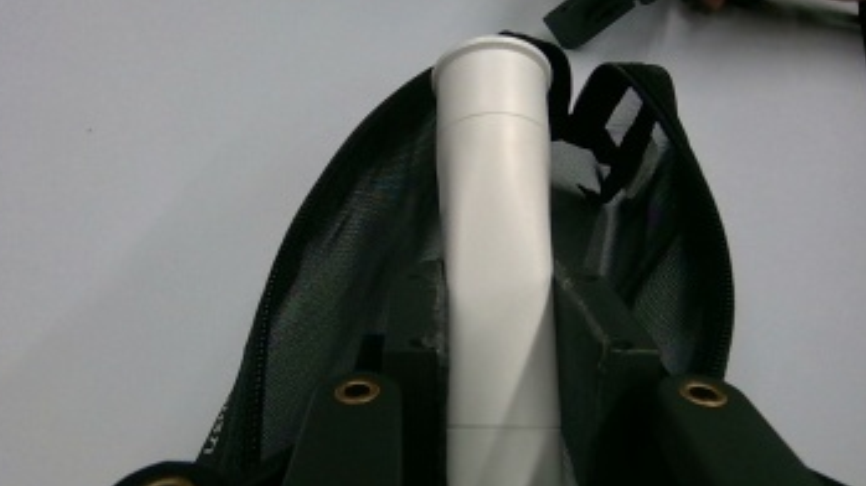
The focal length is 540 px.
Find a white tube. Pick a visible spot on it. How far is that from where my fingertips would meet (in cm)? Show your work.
Where the fingertips would meet: at (495, 306), depth ≈ 11.4 cm
White tube: at (495, 73), depth ≈ 12.3 cm
Forward = object depth − fingertip depth = 12.3 − 11.4 = 0.9 cm
Right of the fingertips ≈ 0.1 cm
Down from the fingertips ≈ -5.3 cm
Distance = √(forward² + right² + down²) = √(0.9² + 0.1² + (-5.3)²) = 5.4 cm
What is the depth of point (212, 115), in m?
0.238
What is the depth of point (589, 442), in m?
0.078
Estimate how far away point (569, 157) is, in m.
0.214
